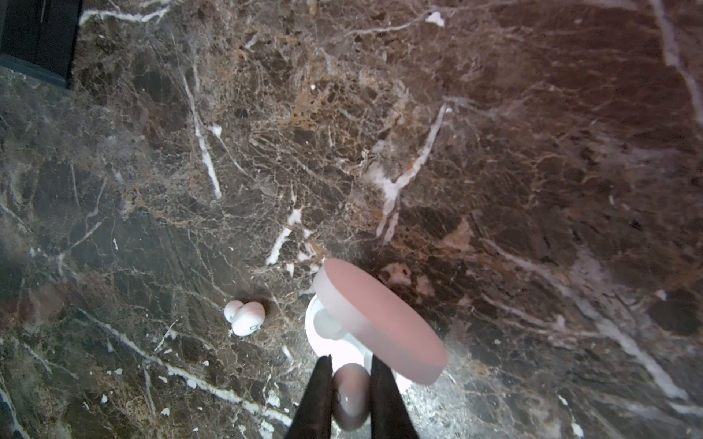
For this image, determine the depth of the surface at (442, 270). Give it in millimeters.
125 millimeters

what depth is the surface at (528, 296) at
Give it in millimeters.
114 millimeters

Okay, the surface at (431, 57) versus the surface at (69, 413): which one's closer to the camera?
The surface at (431, 57)

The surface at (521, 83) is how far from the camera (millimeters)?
113 millimeters

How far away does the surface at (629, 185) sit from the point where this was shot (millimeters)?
102 millimeters

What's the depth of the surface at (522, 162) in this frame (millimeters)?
114 millimeters

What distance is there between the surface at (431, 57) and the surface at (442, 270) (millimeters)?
101 millimeters

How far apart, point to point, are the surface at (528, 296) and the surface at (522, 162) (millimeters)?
58 millimeters

